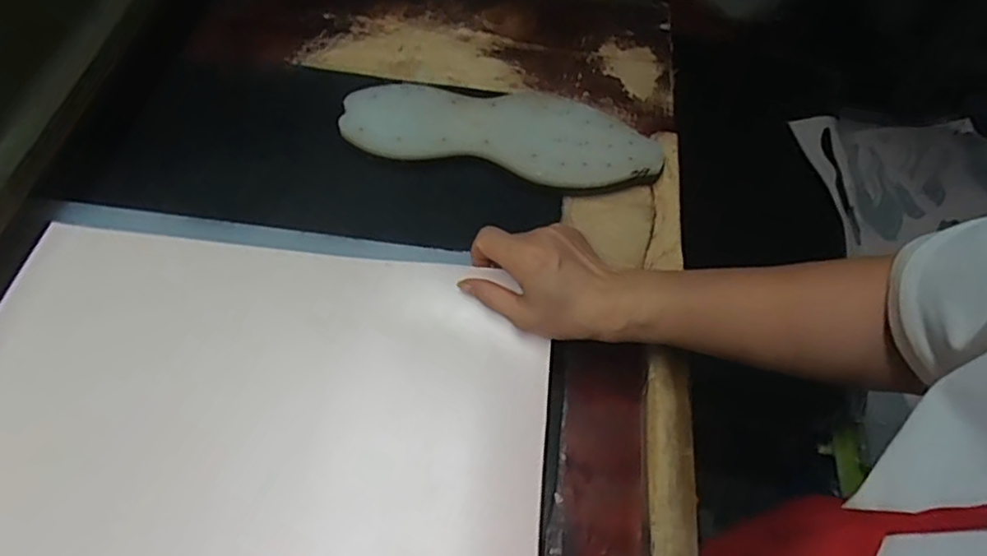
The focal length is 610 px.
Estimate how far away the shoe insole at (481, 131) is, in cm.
56.7
